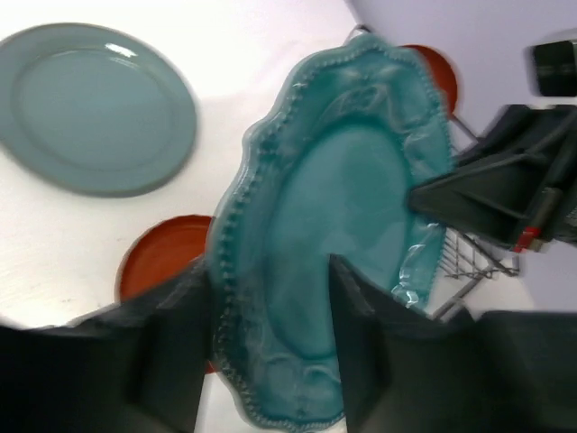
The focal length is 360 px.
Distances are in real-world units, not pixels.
Measure the straight-line distance from the spot at pixel <211, 82> to the spot at pixel <376, 402>. About 51.4 cm.
Measure the straight-line distance from the spot at pixel <356, 389> to the spot at pixel <567, 133>. About 23.5 cm.
Measure the straight-line distance from the spot at pixel <344, 283> to the spot at pixel <476, 308>. About 61.0 cm.
What's the range from the camera to the spot at pixel <376, 402>? Its depth is about 6.6 cm.
Could you estimate how far the spot at pixel <476, 308> is from the camera? Its depth is about 61.1 cm.
